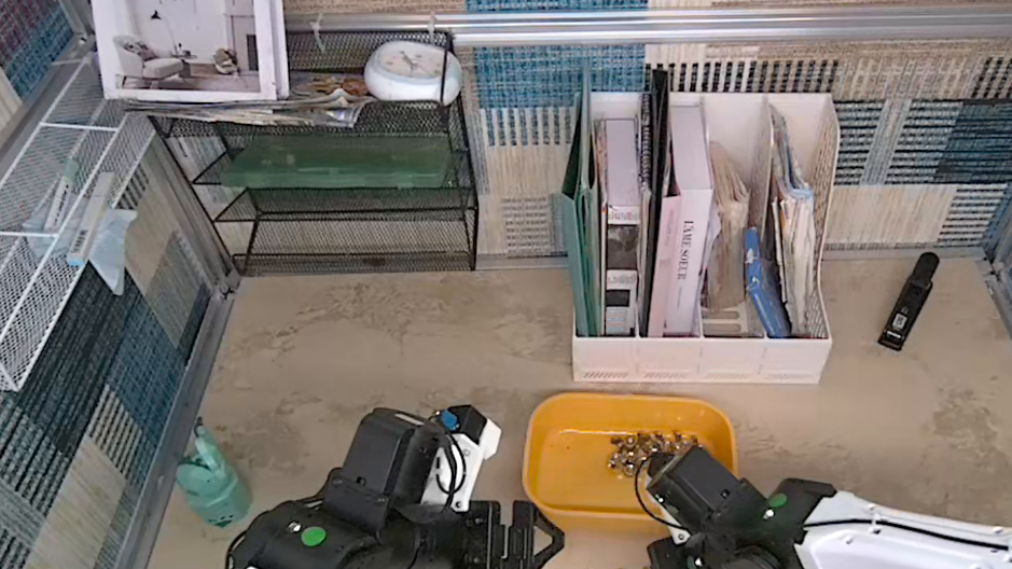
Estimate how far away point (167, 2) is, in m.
0.797
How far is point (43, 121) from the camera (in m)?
0.827
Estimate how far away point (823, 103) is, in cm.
103.5
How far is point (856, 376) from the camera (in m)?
1.095
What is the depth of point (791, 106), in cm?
104.1
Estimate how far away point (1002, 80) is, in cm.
105.4
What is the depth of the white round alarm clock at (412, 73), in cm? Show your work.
Endpoints: (366, 73), (459, 73)
True span ≈ 10.1 cm
Apparent span = 459 - 366 = 93 px
Focal length ≈ 820 px
Distance from the camera = focal length · true span / apparent span = 820 · 10.1 / 93 = 89.1 cm
